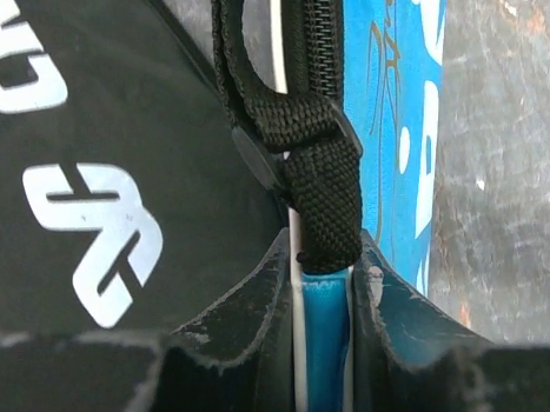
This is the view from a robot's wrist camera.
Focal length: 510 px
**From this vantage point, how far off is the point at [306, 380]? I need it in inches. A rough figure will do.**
4 inches

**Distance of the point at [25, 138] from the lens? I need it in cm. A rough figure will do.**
34 centimeters

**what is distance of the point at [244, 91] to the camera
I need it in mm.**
103 millimeters

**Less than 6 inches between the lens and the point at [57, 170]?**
no

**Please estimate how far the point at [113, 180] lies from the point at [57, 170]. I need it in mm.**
37 millimeters

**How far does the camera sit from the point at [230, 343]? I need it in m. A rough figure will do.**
0.07 meters

